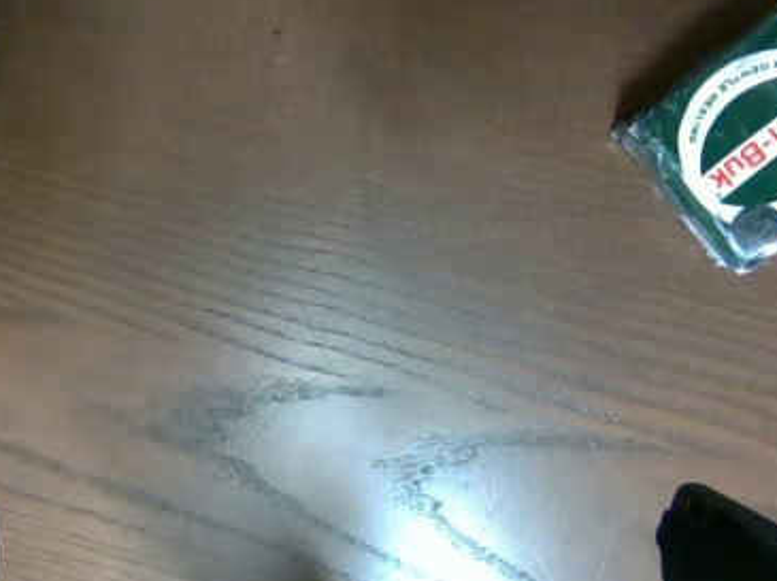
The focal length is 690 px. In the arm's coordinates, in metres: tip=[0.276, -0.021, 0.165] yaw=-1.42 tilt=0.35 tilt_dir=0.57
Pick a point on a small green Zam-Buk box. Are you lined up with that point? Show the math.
Small green Zam-Buk box: pixel (771, 135)
Spot straight below the gripper: (384, 306)
Offset right in the picture ~ 0.122 m
Offset up in the picture ~ 0.064 m
Picture right, in the arm's axes = (cos(yaw), sin(yaw)) = (cos(-1.42), sin(-1.42)) = (0.150, -0.989)
Picture up, in the arm's axes = (-sin(yaw), cos(yaw)) = (0.989, 0.150)
Move = offset right * picture right + offset up * picture up = 0.122 * (0.150, -0.989) + 0.064 * (0.989, 0.150) = (0.082, -0.111) m
Goal = tip + move = (0.276, -0.021) + (0.082, -0.111) = (0.358, -0.132) m
Distance to move = sqrt(0.082**2 + (-0.111)**2) = 0.138 m
Lined up (within 0.02 m)? 0.138 >= 0.02, so no
